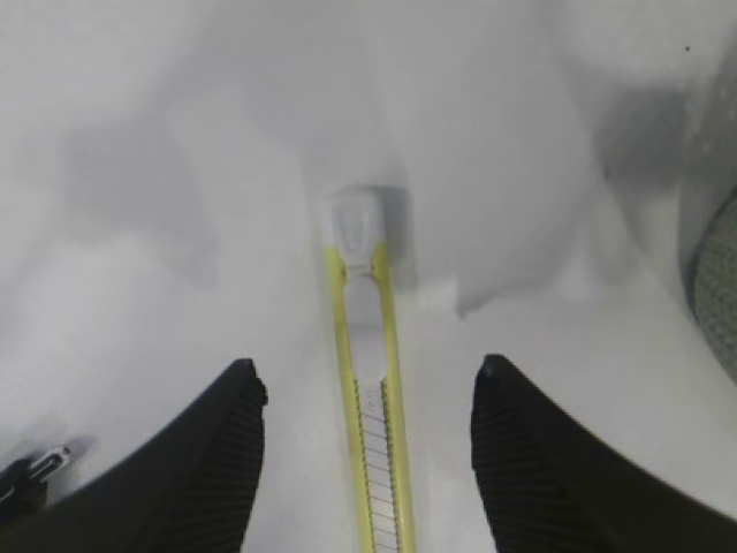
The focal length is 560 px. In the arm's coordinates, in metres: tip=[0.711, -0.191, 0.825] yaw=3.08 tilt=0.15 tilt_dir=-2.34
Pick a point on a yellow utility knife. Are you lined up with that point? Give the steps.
Yellow utility knife: at (369, 381)
Going straight down, the gripper lands at: (357, 339)
Offset right in the image ≈ 0.003 m
Offset up in the image ≈ -0.012 m
Image right, in the arm's axes = (cos(yaw), sin(yaw)) = (cos(3.08), sin(3.08)) = (-0.998, 0.062)
Image up, in the arm's axes = (-sin(yaw), cos(yaw)) = (-0.062, -0.998)
Move = offset right · image right + offset up · image up = 0.003 · (-0.998, 0.062) + (-0.012) · (-0.062, -0.998) = (-0.002, 0.012) m
New position = tip + move = (0.711, -0.191) + (-0.002, 0.012) = (0.709, -0.179) m
Distance to move = √((-0.002)² + 0.012²) = 0.012 m
Lined up (within 0.02 m)? 0.012 < 0.02, so yes
